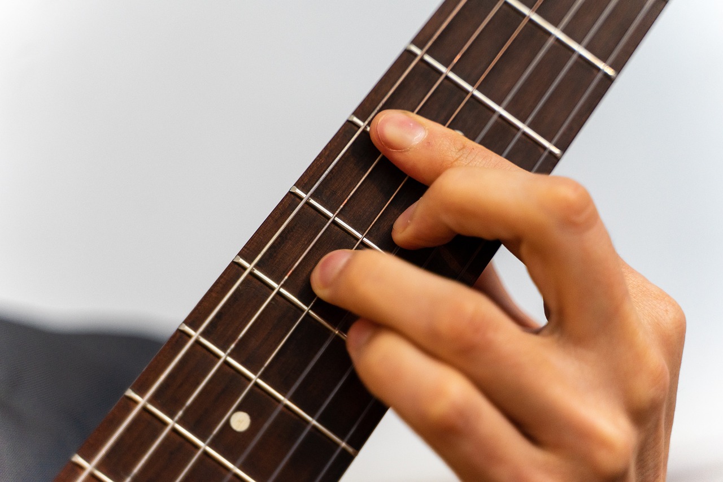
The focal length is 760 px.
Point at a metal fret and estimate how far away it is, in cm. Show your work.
Position in the image: (268, 389)
Edges: (181, 325), (355, 454)
Apparent span = √((355 − 181)² + (454 − 325)²) = 217 px
Real span ≈ 5.1 cm
Depth = focal length × real span ÷ apparent span = 760 × 5.1 ÷ 217 = 17.9 cm
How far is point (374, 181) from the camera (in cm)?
19.0
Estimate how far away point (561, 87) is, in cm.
20.4
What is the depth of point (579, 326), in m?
0.166
